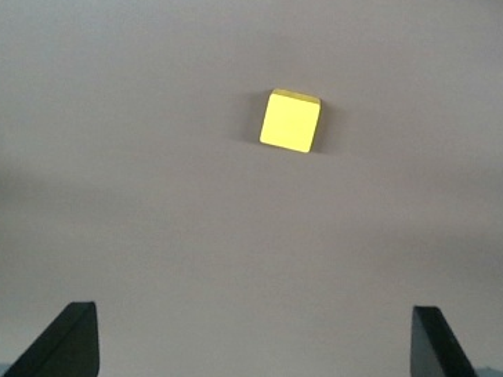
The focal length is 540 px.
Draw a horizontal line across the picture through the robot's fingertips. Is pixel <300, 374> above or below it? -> In the picture, pixel <300, 374> is below the robot's fingertips.
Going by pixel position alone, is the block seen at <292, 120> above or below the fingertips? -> In the frame, the block seen at <292, 120> is above the fingertips.
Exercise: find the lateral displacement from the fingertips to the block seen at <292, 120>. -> Roughly 1 centimeter to the right for the block seen at <292, 120>.
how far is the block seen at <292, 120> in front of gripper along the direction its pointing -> 36 centimeters more.
